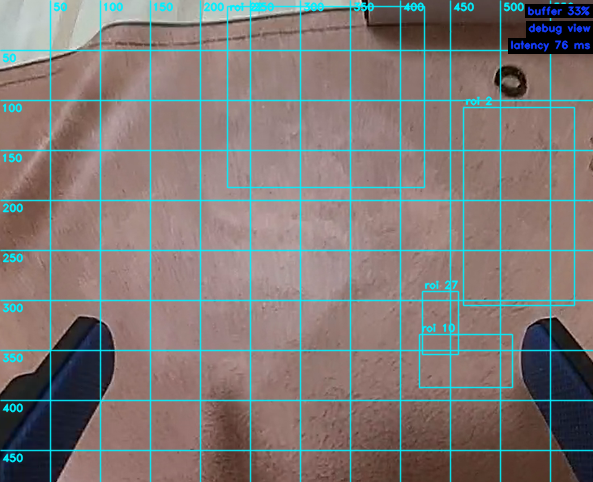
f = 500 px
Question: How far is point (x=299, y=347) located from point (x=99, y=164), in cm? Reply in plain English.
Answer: roughly 11.4 cm

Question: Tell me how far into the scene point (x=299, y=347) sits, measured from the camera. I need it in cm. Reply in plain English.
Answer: 17.2 cm or so.

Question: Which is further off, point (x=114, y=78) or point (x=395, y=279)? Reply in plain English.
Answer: Point (x=114, y=78) sits farther back.

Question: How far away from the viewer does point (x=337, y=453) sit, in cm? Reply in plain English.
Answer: 16.0 cm, roughly.

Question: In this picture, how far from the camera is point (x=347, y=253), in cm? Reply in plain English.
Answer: Looks like 17.7 cm.

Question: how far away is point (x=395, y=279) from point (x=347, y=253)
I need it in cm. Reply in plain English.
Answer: ~2.0 cm

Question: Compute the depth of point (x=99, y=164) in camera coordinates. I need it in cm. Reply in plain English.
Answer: 20.1 cm.

